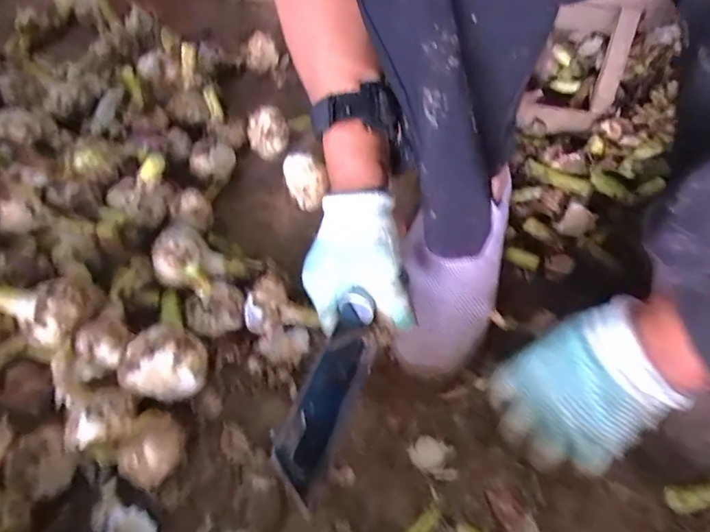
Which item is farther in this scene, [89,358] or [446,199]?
[89,358]

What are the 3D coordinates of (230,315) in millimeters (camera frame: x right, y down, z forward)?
(-110, 44, 415)

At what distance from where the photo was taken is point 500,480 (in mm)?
346

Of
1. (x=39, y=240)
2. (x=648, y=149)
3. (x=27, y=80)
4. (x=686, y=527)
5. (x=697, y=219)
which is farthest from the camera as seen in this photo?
(x=27, y=80)

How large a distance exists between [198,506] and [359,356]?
164 millimetres

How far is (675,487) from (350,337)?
0.25 metres

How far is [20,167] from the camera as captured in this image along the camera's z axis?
0.42 m

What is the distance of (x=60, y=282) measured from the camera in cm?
36.1

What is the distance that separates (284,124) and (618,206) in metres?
0.37

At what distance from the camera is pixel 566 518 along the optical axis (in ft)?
1.06

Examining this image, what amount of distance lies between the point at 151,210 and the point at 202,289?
120mm

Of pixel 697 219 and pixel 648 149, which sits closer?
pixel 697 219

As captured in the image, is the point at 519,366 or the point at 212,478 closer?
the point at 519,366

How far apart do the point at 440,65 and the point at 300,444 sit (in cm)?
20.7

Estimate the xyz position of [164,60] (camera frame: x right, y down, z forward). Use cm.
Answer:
(-23.9, -25.8, 59.0)

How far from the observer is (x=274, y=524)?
1.101 feet

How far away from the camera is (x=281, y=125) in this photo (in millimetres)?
552

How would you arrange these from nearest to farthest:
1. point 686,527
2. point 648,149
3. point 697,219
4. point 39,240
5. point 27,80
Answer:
1. point 697,219
2. point 686,527
3. point 39,240
4. point 648,149
5. point 27,80

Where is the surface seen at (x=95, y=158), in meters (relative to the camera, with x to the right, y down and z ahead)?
(-0.239, -0.099, 0.432)

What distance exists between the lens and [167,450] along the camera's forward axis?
0.35 m

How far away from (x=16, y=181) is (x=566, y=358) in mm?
465

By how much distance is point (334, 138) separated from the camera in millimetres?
324

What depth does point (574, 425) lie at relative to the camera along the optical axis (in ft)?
0.96
